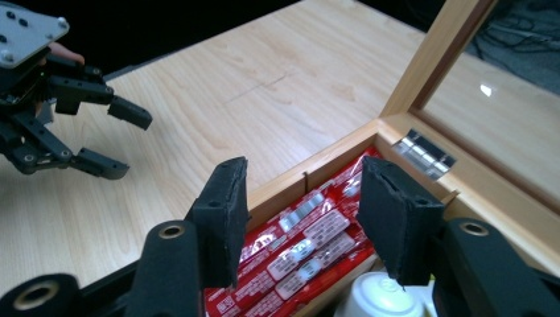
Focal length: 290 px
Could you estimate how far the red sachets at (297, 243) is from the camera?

181 mm

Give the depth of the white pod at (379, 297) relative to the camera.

151 mm

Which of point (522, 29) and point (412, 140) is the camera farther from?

point (522, 29)

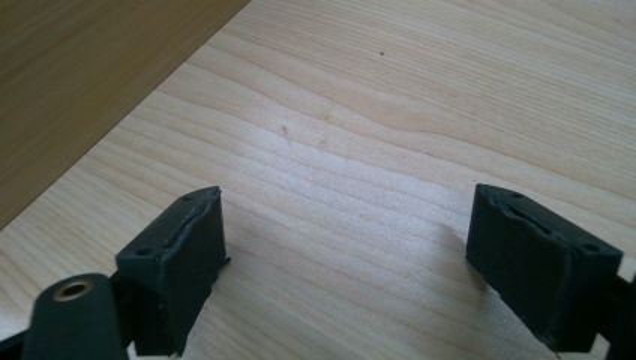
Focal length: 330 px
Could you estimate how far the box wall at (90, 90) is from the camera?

113 mm

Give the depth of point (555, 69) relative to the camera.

143 mm

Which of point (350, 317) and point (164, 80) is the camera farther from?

point (164, 80)

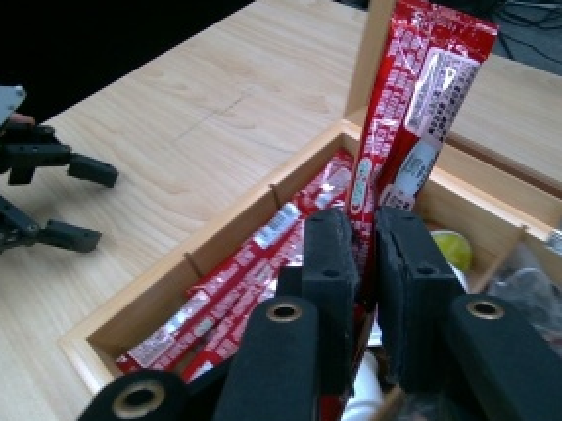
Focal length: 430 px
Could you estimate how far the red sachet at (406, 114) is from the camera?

91 mm

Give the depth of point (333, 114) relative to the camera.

429 mm

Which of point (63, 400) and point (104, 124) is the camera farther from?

point (104, 124)

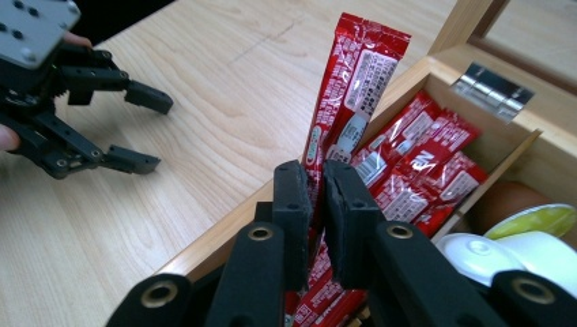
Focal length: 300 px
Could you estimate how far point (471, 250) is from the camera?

136 mm

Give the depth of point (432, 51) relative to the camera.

196 mm

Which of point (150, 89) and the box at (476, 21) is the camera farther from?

point (150, 89)

